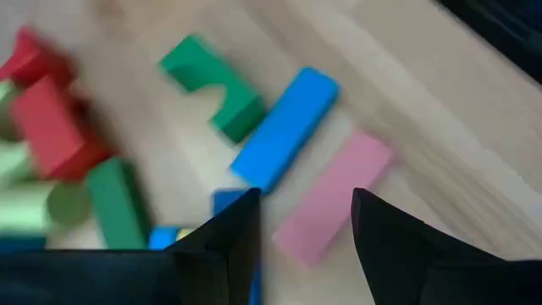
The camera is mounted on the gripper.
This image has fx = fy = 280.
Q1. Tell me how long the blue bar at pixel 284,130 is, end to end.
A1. 75 millimetres

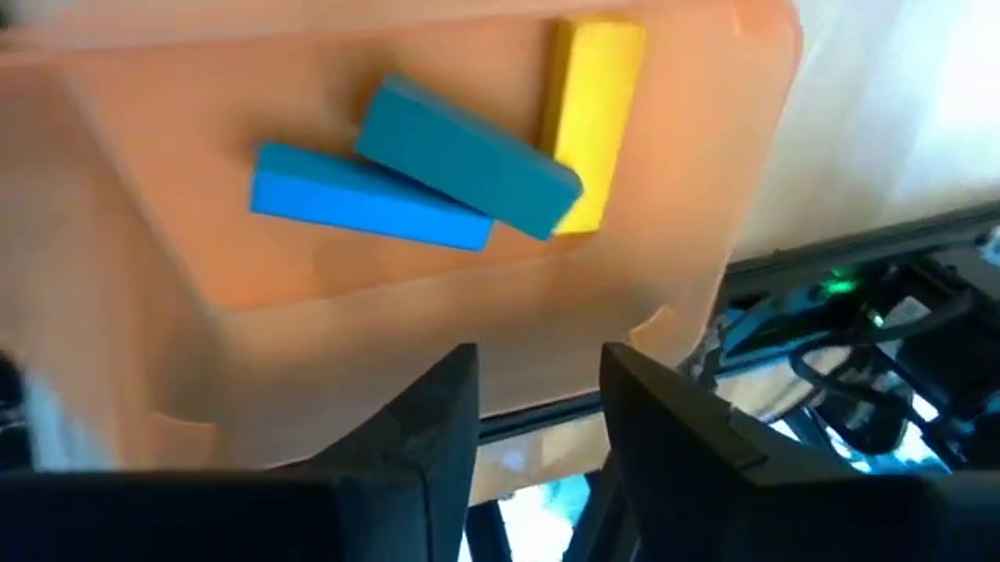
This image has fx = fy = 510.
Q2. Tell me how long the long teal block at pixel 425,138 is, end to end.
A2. 71 millimetres

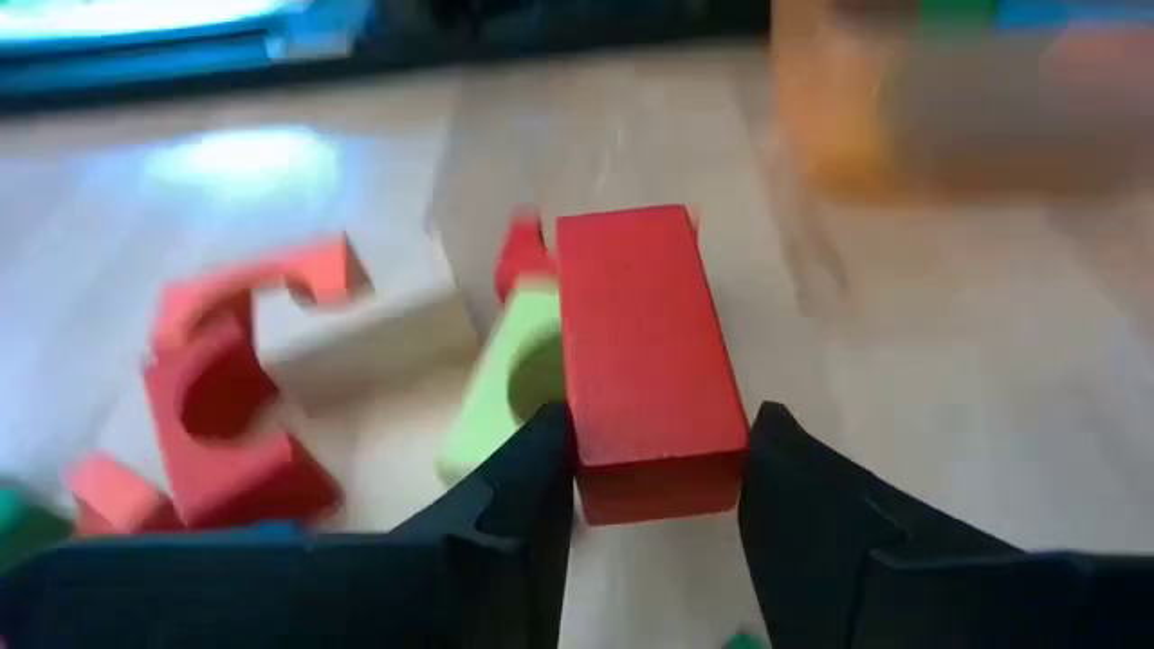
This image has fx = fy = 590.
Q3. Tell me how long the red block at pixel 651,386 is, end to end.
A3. 64 millimetres

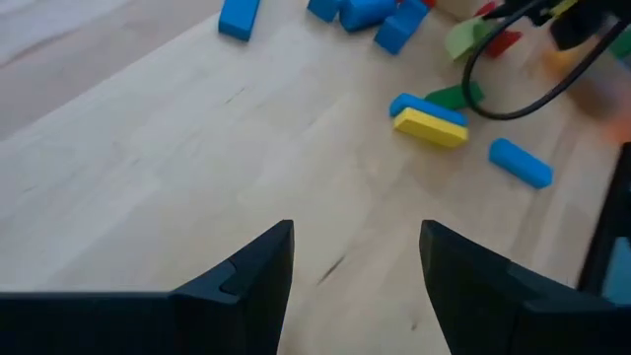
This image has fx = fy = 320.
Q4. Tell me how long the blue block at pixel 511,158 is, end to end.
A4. 80 millimetres

